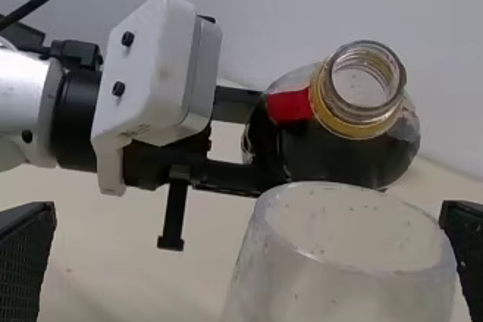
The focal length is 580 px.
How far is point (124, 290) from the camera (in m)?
0.425
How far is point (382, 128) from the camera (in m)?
0.201
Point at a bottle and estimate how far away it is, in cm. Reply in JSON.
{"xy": [338, 119], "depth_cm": 20.0}
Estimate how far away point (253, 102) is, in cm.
25.8
